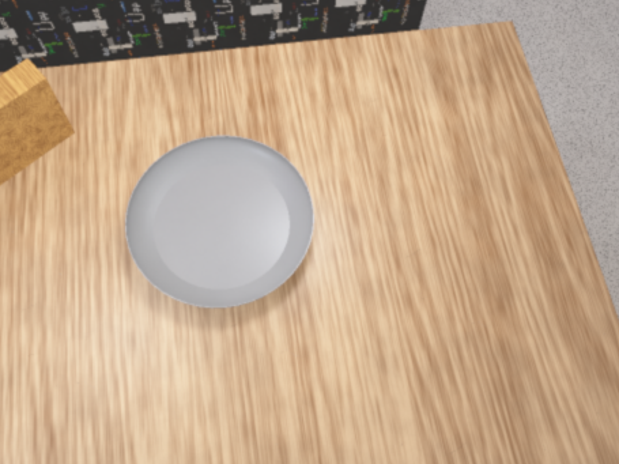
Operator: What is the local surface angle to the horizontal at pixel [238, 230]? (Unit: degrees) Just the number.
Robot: 0
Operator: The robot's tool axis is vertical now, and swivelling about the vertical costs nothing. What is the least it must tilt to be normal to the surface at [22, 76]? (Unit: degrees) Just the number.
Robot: 0
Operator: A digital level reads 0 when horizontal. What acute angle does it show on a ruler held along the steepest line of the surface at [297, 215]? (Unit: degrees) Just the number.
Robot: 28
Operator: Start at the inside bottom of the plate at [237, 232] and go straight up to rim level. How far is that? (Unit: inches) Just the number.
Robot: 1
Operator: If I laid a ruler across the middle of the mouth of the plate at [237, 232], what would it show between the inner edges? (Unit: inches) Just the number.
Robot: 9
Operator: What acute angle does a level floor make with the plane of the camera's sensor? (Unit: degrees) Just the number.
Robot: 23
